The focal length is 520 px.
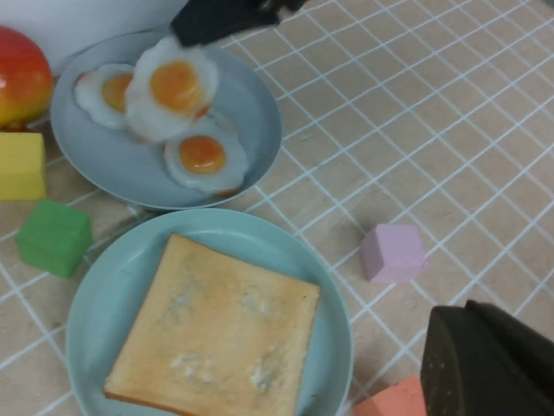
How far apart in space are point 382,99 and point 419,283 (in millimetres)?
202

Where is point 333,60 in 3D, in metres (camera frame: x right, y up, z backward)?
(0.058, 0.153, -0.547)

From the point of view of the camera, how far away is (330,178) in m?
0.461

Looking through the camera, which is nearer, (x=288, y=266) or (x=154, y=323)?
(x=154, y=323)

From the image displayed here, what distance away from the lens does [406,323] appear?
0.400 m

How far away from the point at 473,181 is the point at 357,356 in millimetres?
220

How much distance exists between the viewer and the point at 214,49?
482mm

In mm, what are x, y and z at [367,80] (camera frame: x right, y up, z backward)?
(93, 131, -542)

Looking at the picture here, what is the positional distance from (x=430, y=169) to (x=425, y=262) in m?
0.131

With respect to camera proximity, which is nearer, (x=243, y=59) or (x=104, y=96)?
(x=104, y=96)

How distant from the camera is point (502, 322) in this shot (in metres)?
0.105

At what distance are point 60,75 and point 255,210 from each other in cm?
21.3

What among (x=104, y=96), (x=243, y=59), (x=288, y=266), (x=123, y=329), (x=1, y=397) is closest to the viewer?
(x=1, y=397)

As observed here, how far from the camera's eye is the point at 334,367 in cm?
35.8

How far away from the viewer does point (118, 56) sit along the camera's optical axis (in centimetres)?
46.0

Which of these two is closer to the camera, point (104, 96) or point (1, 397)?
point (1, 397)

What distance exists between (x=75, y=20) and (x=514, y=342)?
439 millimetres

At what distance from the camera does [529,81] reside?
23.81 inches

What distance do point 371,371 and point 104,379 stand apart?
0.597 ft

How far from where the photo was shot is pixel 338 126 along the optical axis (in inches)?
19.56

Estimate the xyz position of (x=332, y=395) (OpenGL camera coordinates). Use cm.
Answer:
(3.6, -12.4, -34.5)

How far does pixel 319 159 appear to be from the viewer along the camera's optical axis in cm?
46.9

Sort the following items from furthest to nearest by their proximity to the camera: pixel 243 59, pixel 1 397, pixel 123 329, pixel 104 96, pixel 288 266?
pixel 243 59 → pixel 104 96 → pixel 288 266 → pixel 123 329 → pixel 1 397
